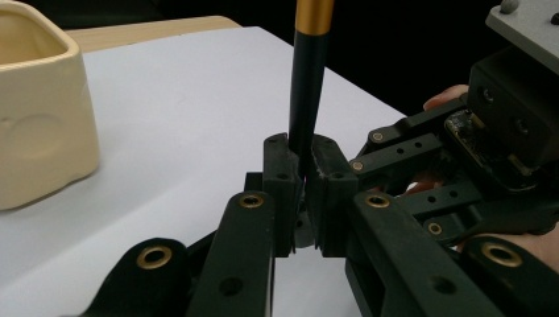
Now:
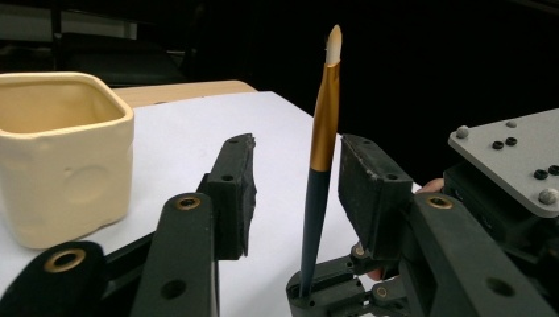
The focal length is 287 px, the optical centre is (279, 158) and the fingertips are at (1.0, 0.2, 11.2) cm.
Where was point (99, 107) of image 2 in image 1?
[41, 43]
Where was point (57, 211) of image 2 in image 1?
[9, 169]
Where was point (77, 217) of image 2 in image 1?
[37, 173]
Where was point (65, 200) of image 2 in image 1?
[14, 155]
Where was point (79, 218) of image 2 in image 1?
[41, 175]
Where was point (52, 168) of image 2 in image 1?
out of view
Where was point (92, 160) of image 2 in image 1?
[36, 107]
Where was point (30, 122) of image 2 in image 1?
out of view
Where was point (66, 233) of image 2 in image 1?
[30, 191]
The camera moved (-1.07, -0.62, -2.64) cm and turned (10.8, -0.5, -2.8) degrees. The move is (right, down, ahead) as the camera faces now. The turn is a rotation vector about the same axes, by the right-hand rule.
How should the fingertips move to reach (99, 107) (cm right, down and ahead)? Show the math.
Same point in image 1: (41, 43)
Lens distortion: small
Without the rotation = (41, 43) rotated by (-10.8, 0.5, 2.8) degrees = (63, 92)
Parallax in x = 63 − 99 = -36 px
Pixels from centre = 63 − 279 = -216 px
Depth = (focal length × move right − pixels from centre × move ahead) / parallax = (287 × (-1.07) − (-216) × (-2.64)) / (-36) = (-307.09 − 570.24) / (-36) = -877.33 / (-36) = 24.4 cm
Right of the camera = (x − centre x) × depth / focal length = (99 − 279) × 24.4 / 287 = -15.3 cm
Down from the camera = (y − centre y) × depth / focal length = (107 − 158) × 24.4 / 287 = -4.3 cm
Offset = (right, down, depth) − fingertips = (-15.3, -4.3, 24.4) − (1.0, 0.2, 11.2) = (-16.3, -4.5, 13.2) cm
If I closed now, would that point be between the fingertips? no
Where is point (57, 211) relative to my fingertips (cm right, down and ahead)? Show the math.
Same point in image 1: (9, 169)
Lens distortion: small
Without the rotation = (9, 169) rotated by (-10.8, 0.5, 2.8) degrees = (7, 210)
Parallax in x = 7 − 57 = -50 px
Pixels from centre = 7 − 279 = -272 px
Depth = (focal length × move right − pixels from centre × move ahead) / parallax = (287 × (-1.07) − (-272) × (-2.64)) / (-50) = (-307.09 − 718.08) / (-50) = -1025.17 / (-50) = 20.5 cm
Right of the camera ≈ -16.1 cm
Down from the camera ≈ 3.8 cm
Offset = (right, down, depth) − fingertips = (-16.1, 3.8, 20.5) − (1.0, 0.2, 11.2) = (-17.1, 3.6, 9.3) cm
If I closed now, would that point be between the fingertips? no
